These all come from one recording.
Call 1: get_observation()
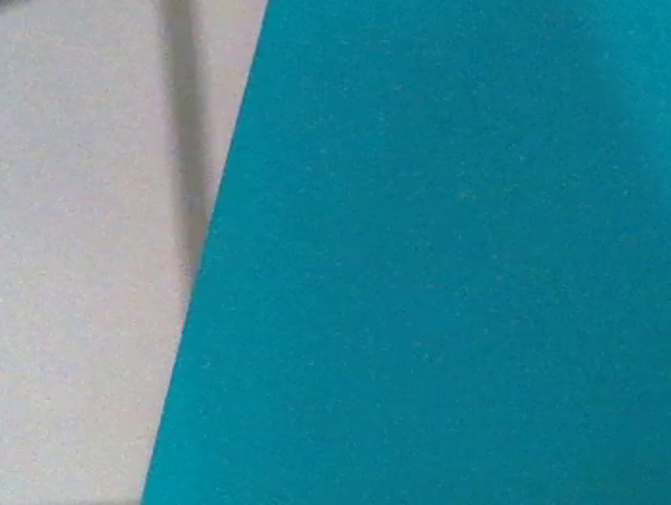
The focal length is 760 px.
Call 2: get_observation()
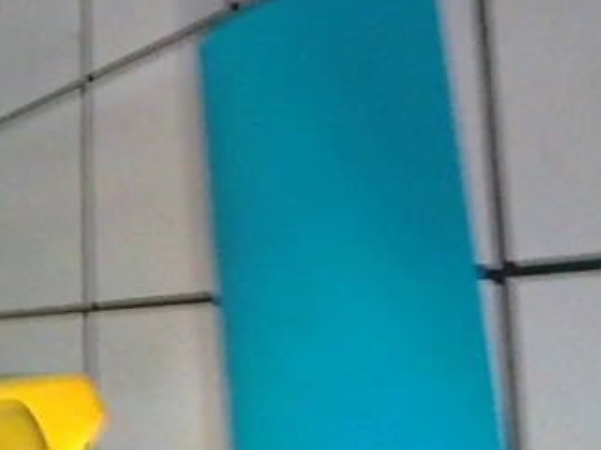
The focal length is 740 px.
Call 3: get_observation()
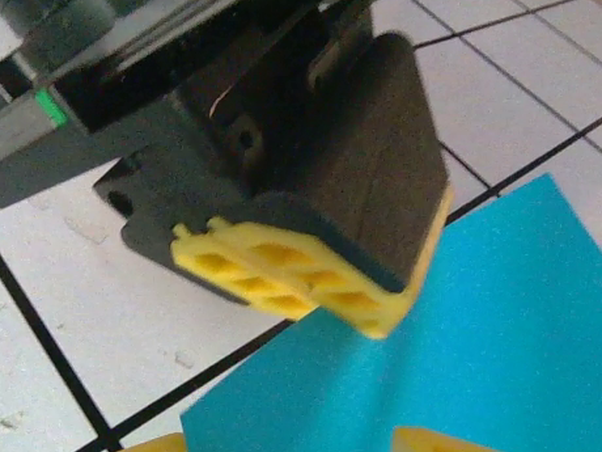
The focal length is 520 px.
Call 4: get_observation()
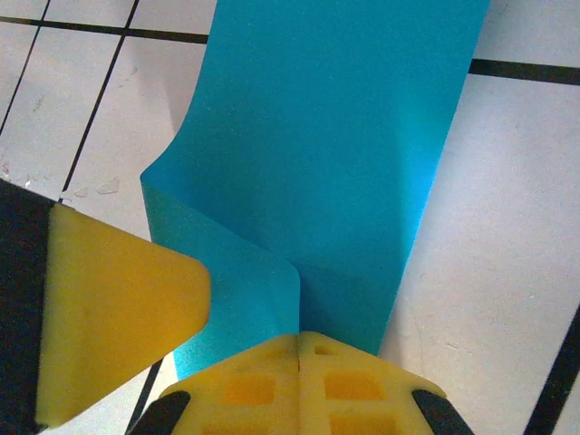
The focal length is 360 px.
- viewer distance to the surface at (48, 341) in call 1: 5.5 in
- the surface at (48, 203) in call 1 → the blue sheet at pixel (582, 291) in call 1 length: 3.8 in
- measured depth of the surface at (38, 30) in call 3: 3.0 in
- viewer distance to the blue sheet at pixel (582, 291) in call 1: 3.9 in
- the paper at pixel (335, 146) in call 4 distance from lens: 3.9 in
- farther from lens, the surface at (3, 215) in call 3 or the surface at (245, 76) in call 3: the surface at (3, 215) in call 3
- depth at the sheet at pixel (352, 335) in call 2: 8.4 in
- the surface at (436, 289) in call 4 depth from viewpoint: 3.3 in
